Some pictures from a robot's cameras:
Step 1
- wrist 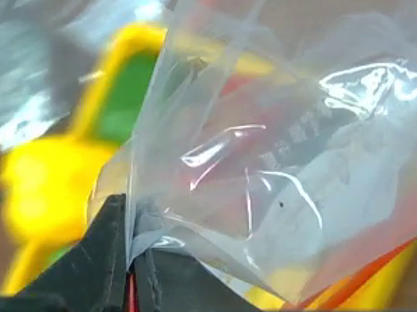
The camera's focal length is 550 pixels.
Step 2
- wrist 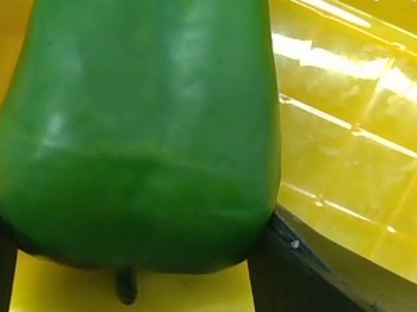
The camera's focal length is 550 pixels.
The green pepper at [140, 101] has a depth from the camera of 11.0cm.
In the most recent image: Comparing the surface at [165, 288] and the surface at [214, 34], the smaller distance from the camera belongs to the surface at [214, 34].
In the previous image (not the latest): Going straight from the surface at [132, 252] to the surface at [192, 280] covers 1.7cm.
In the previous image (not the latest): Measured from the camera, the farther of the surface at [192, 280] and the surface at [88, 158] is the surface at [88, 158].
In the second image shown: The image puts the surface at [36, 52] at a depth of 10.9cm.
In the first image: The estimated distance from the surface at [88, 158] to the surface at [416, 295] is 22.1cm.
